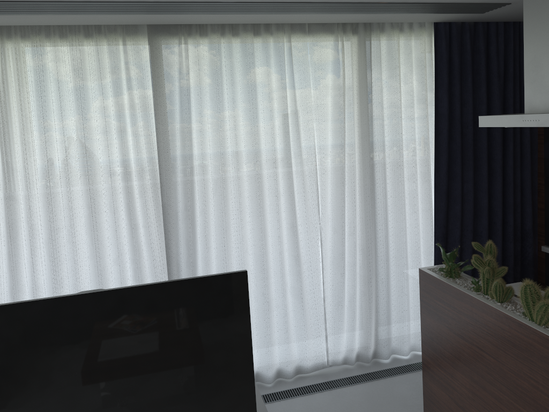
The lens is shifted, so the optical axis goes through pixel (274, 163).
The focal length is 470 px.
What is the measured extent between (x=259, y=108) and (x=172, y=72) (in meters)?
0.64

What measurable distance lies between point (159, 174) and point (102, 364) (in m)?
1.49

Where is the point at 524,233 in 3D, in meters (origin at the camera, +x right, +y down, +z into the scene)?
(2.06, 0.58, 3.90)

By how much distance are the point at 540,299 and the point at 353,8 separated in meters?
1.85

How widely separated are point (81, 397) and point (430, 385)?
79.1 inches

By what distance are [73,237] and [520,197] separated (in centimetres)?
337

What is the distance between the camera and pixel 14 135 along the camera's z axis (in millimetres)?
2955

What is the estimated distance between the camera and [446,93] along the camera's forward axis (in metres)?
3.55

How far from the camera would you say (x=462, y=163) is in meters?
3.68

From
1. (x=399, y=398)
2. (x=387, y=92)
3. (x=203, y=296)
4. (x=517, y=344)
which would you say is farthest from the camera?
(x=387, y=92)

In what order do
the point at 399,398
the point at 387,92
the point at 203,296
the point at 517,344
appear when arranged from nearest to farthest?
1. the point at 203,296
2. the point at 517,344
3. the point at 399,398
4. the point at 387,92

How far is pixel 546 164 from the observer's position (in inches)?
148

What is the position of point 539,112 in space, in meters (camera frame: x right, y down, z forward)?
(1.28, -0.25, 2.30)

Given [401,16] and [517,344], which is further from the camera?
[401,16]

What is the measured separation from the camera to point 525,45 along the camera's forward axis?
92.2 inches

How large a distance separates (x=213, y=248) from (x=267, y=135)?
877mm

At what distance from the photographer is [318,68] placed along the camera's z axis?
3.38 metres

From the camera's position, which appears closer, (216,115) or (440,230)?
(216,115)

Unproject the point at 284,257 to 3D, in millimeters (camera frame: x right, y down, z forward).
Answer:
(72, 678, 3415)

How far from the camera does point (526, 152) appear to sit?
12.5 ft

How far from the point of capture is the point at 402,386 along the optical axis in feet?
10.9

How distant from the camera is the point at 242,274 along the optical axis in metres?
1.96

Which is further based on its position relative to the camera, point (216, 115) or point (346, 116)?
point (346, 116)
